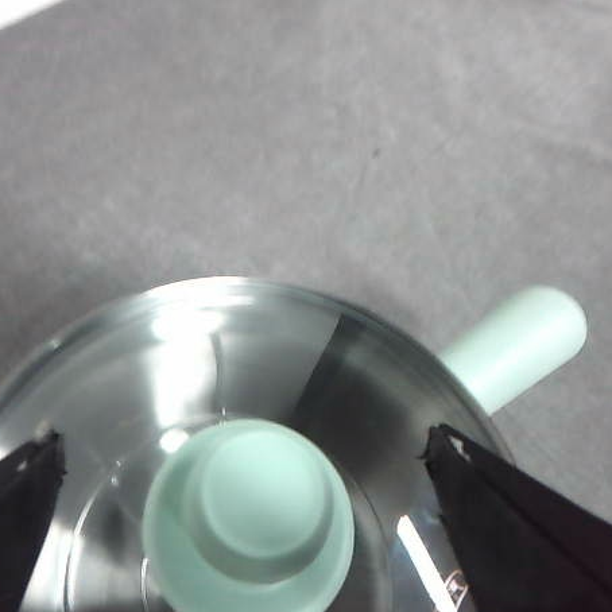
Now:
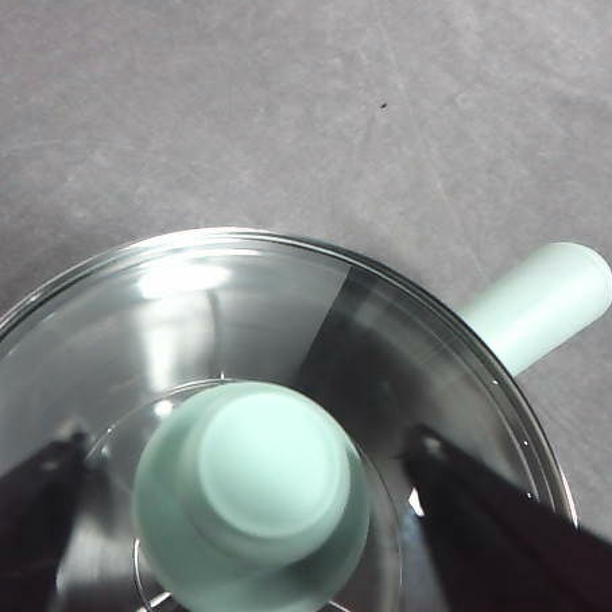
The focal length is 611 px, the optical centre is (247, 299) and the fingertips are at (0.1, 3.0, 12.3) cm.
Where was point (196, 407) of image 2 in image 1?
[199, 443]
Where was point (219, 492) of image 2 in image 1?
[220, 520]
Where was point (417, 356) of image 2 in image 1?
[403, 395]
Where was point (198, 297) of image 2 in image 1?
[202, 340]
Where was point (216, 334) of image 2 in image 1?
[218, 374]
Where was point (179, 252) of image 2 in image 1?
[186, 301]
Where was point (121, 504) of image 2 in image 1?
[131, 534]
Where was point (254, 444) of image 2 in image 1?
[251, 476]
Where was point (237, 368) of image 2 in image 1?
[238, 404]
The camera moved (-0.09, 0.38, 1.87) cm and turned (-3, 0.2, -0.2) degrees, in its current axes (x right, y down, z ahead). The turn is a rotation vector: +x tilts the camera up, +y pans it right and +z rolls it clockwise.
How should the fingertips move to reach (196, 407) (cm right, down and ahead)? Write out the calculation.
In image 1: (199, 443)
Lens distortion: small
Corrected for the turn = (199, 443) rotated by (3, -0.2, 0.2) degrees = (197, 409)
Disparity in y = 409 - 407 = 2 px, too small to triangulate
Depth ~ 12.0 cm
Right of the camera = (x - centre x) * depth / focal length = (196 - 247) * 12.0 / 611 = -1.0 cm
Down from the camera = (y - centre y) * depth / focal length = (407 - 299) * 12.0 / 611 = 2.1 cm
Offset = (right, down, depth) - fingertips = (-1.0, 2.1, 12.0) - (0.1, 3.0, 12.3) = (-1.1, -0.9, -0.3) cm
Between the fingers? yes
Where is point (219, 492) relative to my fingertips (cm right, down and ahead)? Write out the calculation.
In image 1: (220, 520)
Lens distortion: small
Corrected for the turn = (220, 520) rotated by (3, -0.2, 0.2) degrees = (218, 484)
Disparity in y = 484 - 492 = -8 px, too small to triangulate
Depth ~ 10.7 cm
Right of the camera = (x - centre x) * depth / focal length = (219 - 247) * 10.7 / 611 = -0.5 cm
Down from the camera = (y - centre y) * depth / focal length = (492 - 299) * 10.7 / 611 = 3.4 cm
Offset = (right, down, depth) - fingertips = (-0.5, 3.4, 10.7) - (0.1, 3.0, 12.3) = (-0.6, 0.4, -1.6) cm
Between the fingers? yes
